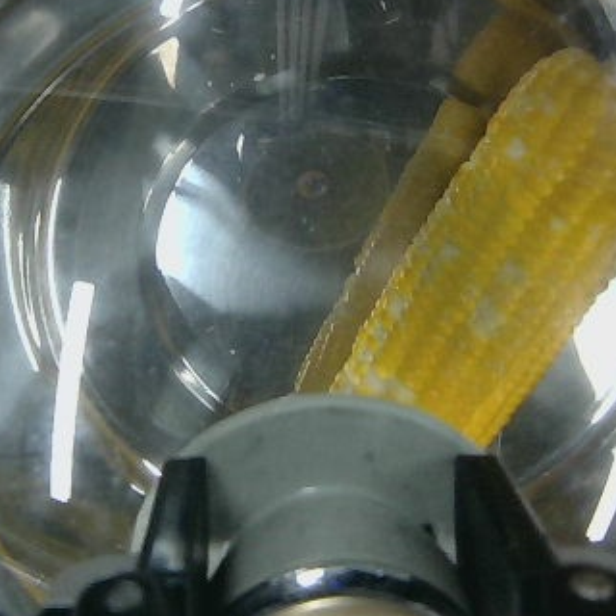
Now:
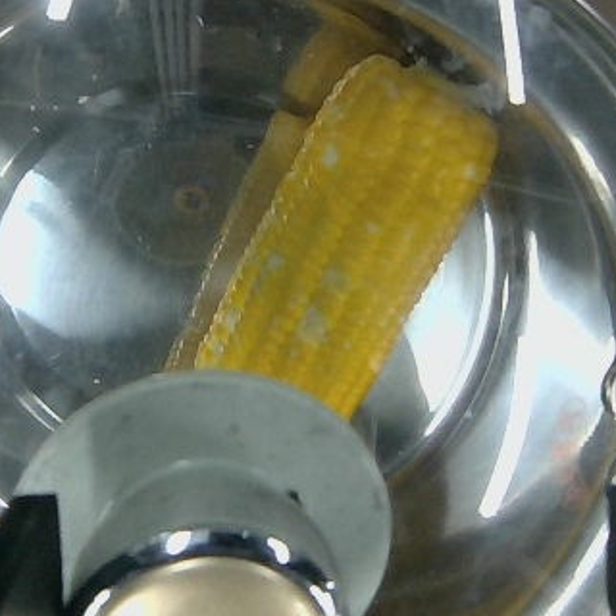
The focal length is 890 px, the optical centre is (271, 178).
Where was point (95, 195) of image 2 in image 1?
[256, 179]
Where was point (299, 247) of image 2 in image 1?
[476, 240]
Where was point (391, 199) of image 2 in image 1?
[578, 196]
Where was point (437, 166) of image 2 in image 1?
out of view
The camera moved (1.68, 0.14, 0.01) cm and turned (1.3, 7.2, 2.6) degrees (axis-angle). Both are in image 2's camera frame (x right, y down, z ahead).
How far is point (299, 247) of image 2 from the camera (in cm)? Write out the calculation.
Match in image 1: (476, 240)
Lens distortion: small
With the camera's turn undone = (476, 240) rotated by (-1.3, -7.2, -2.6) degrees = (364, 252)
Parallax in x = 364 − 299 = 65 px
Pixels from centre = 364 − 271 = 93 px
Depth = (focal length × move right − pixels from centre × move ahead) / parallax = (890 × 1.68 − 93 × 0.01) / 65 = (1495.2 − 0.93) / 65 = 1494.27 / 65 = 23.0 cm
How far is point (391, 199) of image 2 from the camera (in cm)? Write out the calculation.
Match in image 1: (578, 196)
Lens distortion: small
With the camera's turn undone = (578, 196) rotated by (-1.3, -7.2, -2.6) degrees = (459, 204)
Parallax in x = 459 − 391 = 68 px
Pixels from centre = 459 − 271 = 188 px
Depth = (focal length × move right − pixels from centre × move ahead) / parallax = (890 × 1.68 − 188 × 0.01) / 68 = (1495.2 − 1.88) / 68 = 1493.32 / 68 = 22.0 cm
